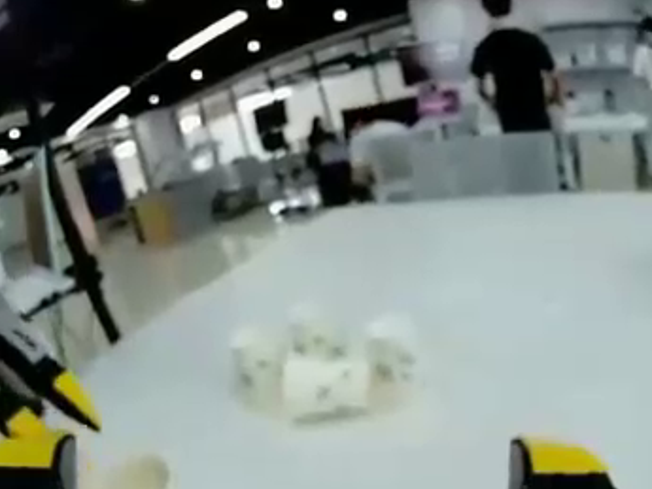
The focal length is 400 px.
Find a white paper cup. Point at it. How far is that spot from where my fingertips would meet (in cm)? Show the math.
Where the fingertips would meet: at (323, 428), depth ≈ 12.8 cm
White paper cup: at (316, 335), depth ≈ 43.1 cm
Ahead = object depth − fingertip depth = 43.1 − 12.8 = 30.3 cm
Right of the fingertips ≈ 1.8 cm
Down from the fingertips ≈ 2.1 cm
Total distance = √(ahead² + right² + down²) = √(30.3² + 1.8² + 2.1²) = 30.4 cm
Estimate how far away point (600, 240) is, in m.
0.574
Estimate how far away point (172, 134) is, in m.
5.407
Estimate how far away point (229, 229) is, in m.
5.413
